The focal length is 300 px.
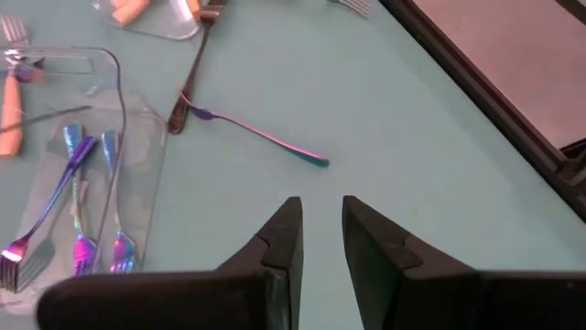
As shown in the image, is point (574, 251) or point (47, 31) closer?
point (574, 251)

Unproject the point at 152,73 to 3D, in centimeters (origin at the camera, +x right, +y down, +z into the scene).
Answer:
(-17.5, -11.5, 37.0)

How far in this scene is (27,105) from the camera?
1.224 ft

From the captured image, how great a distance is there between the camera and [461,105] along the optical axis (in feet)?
1.063

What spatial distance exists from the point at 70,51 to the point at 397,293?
19.29 inches

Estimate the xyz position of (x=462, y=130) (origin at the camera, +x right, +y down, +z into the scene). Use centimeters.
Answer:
(18.4, -3.8, 31.7)

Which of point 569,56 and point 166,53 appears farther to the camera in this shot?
point 569,56

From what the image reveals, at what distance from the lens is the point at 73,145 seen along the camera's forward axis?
0.347m

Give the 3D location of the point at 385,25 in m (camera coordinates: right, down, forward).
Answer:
(0.115, -0.171, 0.359)

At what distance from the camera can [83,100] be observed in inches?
14.49

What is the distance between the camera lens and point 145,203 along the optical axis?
325mm

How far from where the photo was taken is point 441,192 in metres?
0.303

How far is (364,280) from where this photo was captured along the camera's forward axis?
3.16 inches

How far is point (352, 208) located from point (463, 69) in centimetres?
31.0

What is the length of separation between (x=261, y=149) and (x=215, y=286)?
0.299m

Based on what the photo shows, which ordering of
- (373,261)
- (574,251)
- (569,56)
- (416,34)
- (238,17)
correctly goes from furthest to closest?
(569,56) > (238,17) > (416,34) > (574,251) > (373,261)

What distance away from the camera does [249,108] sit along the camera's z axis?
13.61 inches

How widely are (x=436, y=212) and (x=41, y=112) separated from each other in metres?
0.479

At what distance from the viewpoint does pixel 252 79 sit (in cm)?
35.6

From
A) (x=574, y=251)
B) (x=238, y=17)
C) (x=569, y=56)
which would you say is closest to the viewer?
(x=574, y=251)

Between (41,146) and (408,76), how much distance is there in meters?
0.444

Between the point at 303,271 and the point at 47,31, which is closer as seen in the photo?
the point at 303,271

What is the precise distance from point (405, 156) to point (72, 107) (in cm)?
40.2
